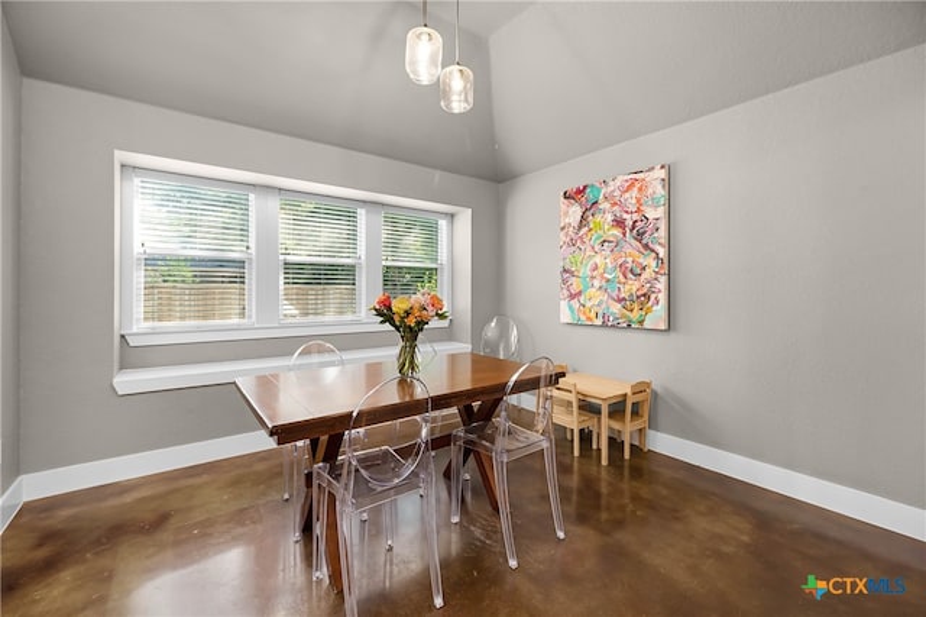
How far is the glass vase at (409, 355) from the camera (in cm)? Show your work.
Opposite edges: (407, 333), (408, 377)
Real span ~ 25.1 cm
Span in the image = sqrt((408 - 407)**2 + (377 - 333)**2) = 44 px
Focal length ~ 410 px
Depth = focal length * real span / span in the image = 410 * 25.1 / 44 = 233.9 cm
